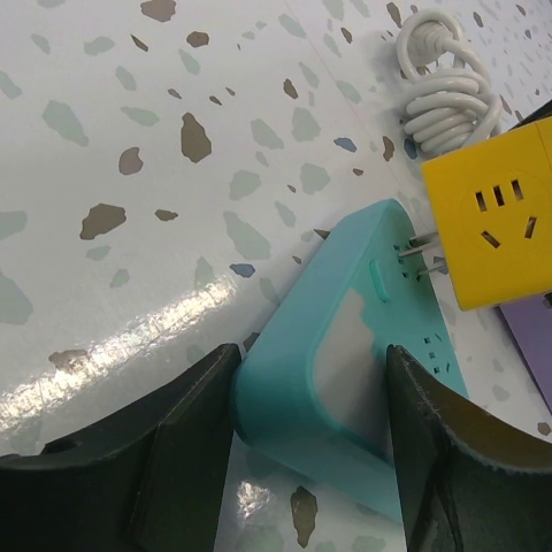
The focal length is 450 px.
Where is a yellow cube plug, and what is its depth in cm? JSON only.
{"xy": [524, 200], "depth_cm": 15.5}
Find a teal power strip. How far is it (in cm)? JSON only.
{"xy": [309, 405], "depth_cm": 11.4}
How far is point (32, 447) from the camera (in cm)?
13.0
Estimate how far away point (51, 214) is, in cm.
15.4
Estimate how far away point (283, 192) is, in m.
0.218
